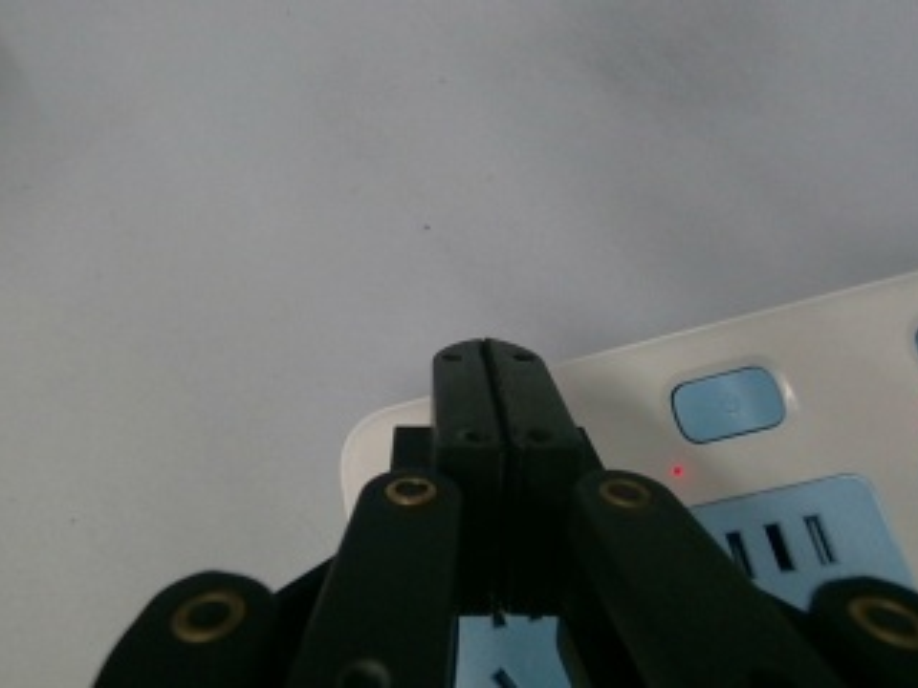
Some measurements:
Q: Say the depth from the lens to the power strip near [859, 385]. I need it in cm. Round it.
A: 11
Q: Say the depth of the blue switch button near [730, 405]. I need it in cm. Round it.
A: 11
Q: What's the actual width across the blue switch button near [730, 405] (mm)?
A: 11
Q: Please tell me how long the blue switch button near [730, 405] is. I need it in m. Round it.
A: 0.02
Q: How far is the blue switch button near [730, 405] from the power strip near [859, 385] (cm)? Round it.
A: 2
